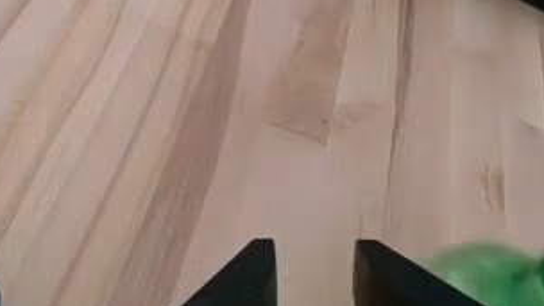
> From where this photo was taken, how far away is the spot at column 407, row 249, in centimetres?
Looks like 36.3 centimetres.
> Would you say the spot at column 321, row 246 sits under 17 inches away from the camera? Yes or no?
Yes
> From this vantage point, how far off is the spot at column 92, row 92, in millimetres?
I'd say 344 millimetres.
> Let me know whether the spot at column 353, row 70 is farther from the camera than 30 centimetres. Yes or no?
Yes
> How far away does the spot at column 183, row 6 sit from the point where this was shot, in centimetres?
It's about 40.9 centimetres away.
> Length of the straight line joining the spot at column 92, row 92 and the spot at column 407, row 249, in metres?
0.216 metres or so.
